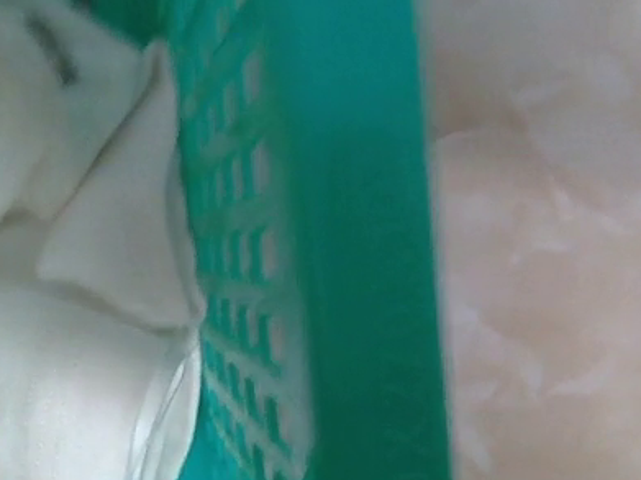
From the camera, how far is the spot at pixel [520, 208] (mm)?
173 mm
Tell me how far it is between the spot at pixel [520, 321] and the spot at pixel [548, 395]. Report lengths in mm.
23 mm
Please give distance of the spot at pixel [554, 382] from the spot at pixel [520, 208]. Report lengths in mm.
50 mm
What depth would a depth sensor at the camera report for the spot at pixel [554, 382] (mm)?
174 mm
